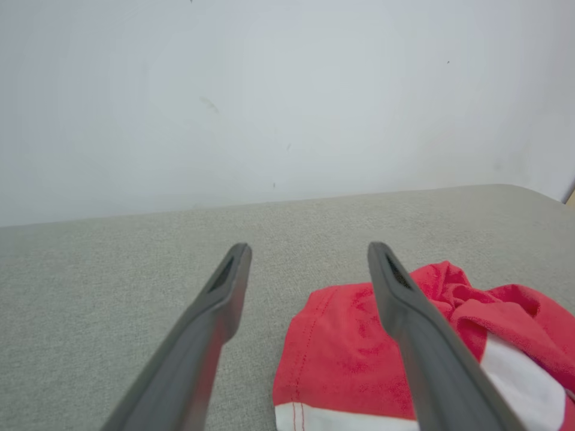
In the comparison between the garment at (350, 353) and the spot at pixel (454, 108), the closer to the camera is the garment at (350, 353).
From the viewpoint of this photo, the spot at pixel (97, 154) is 52 cm away.
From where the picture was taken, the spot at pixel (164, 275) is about 25 cm away.
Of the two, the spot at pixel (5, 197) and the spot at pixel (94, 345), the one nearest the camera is the spot at pixel (94, 345).
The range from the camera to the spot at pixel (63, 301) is 23 cm.
